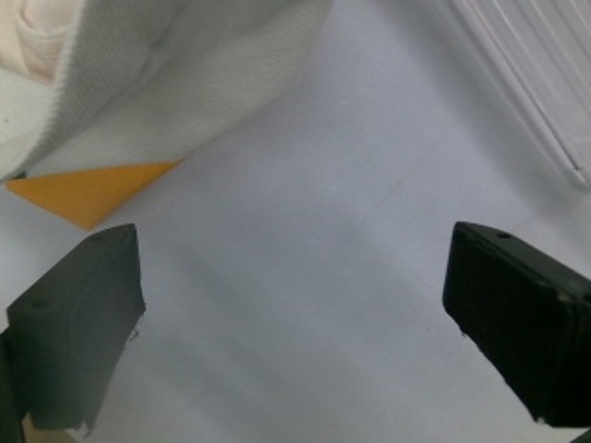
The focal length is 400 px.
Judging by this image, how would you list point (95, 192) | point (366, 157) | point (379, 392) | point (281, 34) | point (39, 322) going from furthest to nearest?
1. point (379, 392)
2. point (366, 157)
3. point (95, 192)
4. point (281, 34)
5. point (39, 322)

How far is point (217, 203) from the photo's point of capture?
0.162 m

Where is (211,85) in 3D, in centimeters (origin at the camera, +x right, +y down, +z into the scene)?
(-2.1, -3.4, 9.9)

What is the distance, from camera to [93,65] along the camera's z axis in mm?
58

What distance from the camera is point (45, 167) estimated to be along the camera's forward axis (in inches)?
3.78

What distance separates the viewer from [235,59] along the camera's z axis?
95 millimetres

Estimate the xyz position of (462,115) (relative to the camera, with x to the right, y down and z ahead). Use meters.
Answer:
(0.064, -0.041, 0.161)

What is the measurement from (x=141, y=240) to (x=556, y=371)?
143mm

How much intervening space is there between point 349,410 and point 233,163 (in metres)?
0.125

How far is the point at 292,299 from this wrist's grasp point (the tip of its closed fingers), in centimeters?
6.7

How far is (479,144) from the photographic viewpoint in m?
0.164

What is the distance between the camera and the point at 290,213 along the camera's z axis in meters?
0.165

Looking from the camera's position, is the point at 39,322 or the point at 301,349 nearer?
the point at 39,322

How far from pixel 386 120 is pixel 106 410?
180 millimetres

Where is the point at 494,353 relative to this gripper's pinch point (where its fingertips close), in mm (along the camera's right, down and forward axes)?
(43, 21, -26)

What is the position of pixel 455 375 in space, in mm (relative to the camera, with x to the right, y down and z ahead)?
(71, 70, 188)

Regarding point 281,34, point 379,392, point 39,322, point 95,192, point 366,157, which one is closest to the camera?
point 39,322

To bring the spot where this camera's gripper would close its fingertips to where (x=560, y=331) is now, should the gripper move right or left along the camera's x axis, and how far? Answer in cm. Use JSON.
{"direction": "right", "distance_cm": 4.6}

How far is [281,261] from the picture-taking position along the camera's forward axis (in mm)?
170

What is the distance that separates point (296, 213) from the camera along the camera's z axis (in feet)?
0.543

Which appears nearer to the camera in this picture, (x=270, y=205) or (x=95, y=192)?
(x=95, y=192)

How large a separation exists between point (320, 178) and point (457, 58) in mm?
67

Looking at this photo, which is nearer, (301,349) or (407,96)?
(407,96)

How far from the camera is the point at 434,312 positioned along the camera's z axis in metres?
0.180

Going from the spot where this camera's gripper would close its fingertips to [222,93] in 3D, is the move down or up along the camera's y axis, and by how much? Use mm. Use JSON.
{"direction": "up", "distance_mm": 39}

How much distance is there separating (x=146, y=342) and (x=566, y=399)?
0.153m
